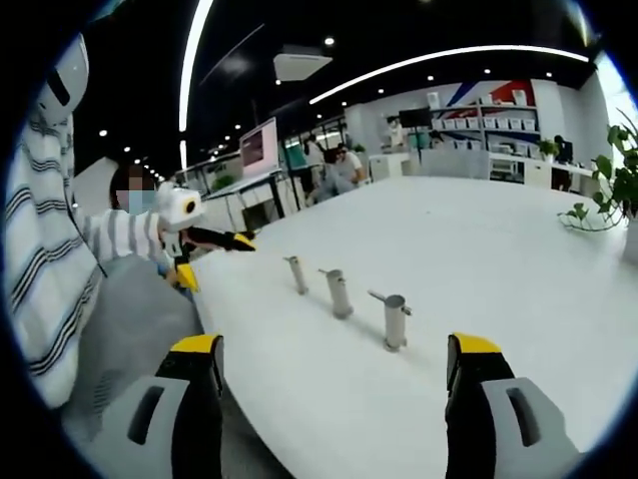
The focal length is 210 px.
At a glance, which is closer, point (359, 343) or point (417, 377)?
point (417, 377)

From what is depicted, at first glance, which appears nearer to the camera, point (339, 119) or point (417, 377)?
point (417, 377)

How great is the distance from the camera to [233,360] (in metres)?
0.221

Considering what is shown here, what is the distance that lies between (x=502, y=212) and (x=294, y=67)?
11.298ft

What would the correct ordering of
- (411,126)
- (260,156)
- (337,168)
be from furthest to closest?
(411,126) > (337,168) > (260,156)

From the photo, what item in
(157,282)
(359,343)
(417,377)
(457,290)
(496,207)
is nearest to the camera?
(417,377)

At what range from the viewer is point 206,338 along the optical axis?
9.3 centimetres

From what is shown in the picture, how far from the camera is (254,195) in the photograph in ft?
6.963

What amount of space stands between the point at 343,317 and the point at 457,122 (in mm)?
5481

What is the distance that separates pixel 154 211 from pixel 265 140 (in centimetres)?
71.1

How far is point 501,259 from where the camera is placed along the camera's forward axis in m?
0.263

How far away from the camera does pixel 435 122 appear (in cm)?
408.8

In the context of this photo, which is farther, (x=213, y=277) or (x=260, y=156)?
(x=260, y=156)

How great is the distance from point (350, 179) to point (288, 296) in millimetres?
2174

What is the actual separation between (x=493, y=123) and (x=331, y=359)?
17.492ft

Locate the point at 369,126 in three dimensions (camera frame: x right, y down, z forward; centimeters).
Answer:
(127.4, -295.3, 490.0)

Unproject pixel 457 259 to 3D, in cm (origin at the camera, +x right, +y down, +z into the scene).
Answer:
(23.4, 3.2, 30.6)

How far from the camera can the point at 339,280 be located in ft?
0.788

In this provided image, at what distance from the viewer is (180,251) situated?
298 mm

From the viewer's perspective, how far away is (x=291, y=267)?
32.2 centimetres

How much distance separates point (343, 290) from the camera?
244 millimetres

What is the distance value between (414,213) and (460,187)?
38.1 cm

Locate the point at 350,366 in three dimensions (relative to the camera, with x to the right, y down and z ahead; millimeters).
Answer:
(31, 130, 189)
